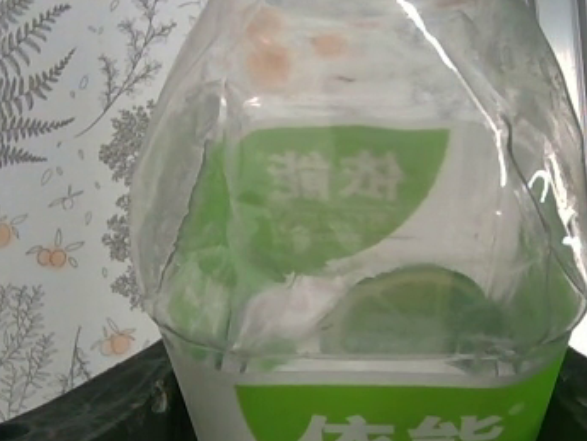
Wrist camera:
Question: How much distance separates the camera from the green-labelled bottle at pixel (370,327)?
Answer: Roughly 7.4 centimetres.

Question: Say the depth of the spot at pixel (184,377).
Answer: Roughly 8.7 centimetres.

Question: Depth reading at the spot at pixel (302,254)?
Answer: Roughly 7.4 centimetres.

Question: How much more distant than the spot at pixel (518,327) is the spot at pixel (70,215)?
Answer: Roughly 31.8 centimetres.

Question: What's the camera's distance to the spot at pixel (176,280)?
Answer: Roughly 7.9 centimetres.

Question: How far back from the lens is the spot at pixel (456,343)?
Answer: Roughly 7.5 centimetres.

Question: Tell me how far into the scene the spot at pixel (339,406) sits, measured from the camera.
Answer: Roughly 8.0 centimetres.

